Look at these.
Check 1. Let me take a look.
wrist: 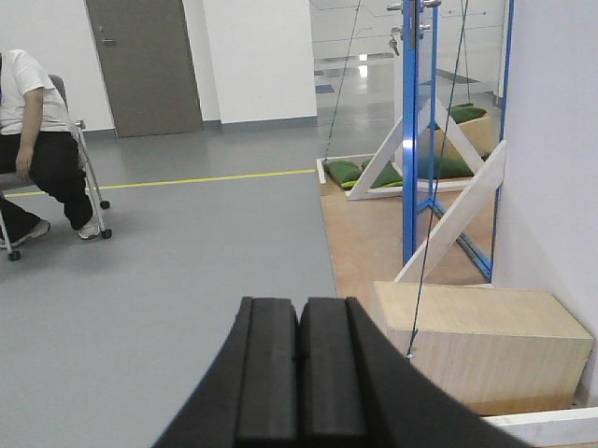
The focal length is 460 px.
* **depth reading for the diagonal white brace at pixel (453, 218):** 1.59m
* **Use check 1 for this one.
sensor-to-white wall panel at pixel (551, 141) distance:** 1.23m
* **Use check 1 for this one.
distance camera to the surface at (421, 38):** 1.56m
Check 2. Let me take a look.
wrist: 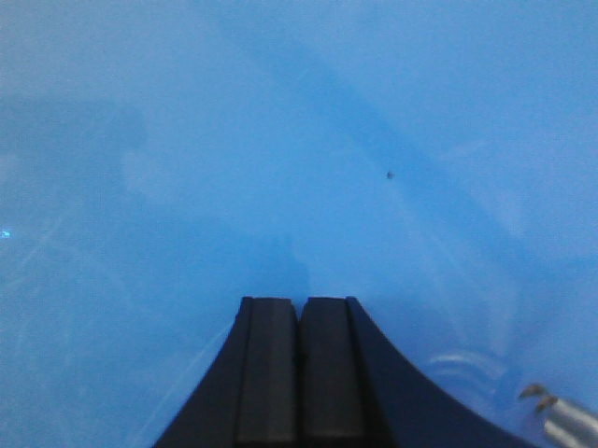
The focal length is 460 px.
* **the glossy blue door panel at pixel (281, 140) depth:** 0.13m
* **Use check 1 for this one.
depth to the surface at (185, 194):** 3.14m
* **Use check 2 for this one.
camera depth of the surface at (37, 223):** 0.12m
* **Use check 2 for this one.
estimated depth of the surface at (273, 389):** 0.08m
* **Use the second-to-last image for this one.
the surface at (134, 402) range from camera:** 1.39m
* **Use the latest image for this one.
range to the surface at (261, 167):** 0.13m
